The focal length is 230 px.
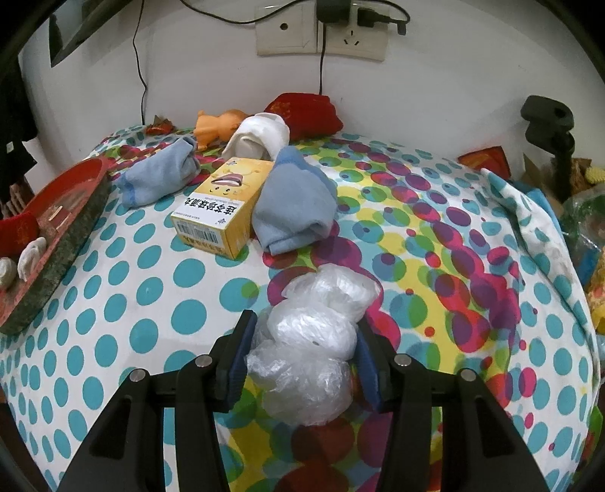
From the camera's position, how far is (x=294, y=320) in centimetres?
9.1

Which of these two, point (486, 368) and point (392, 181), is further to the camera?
point (392, 181)

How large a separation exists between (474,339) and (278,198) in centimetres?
15.7

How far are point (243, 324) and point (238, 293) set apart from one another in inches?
1.67

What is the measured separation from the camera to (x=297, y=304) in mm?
98

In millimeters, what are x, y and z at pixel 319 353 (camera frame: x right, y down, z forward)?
(7, 38, 86)

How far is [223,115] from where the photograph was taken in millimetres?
247

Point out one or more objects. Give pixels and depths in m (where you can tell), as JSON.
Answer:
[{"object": "light blue sock", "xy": [295, 204], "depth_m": 0.137}, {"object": "orange toy", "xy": [216, 127], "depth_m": 0.248}, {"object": "red pouch", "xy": [306, 115], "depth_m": 0.242}, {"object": "white sock", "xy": [261, 136], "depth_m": 0.184}, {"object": "crumpled clear plastic bag", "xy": [303, 382]}, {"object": "black clamp stand", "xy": [548, 125]}]

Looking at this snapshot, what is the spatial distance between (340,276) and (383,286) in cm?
5.6

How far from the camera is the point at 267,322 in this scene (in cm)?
9.7

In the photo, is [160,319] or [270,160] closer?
[160,319]

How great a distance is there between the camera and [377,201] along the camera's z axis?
194mm

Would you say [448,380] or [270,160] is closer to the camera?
[448,380]

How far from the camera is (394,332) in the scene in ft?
0.399

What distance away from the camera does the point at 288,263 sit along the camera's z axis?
6.06 inches

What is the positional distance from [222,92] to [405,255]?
0.349 meters

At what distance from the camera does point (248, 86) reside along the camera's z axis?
0.887 ft

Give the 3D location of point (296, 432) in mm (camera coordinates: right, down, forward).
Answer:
(-3, 85, 89)
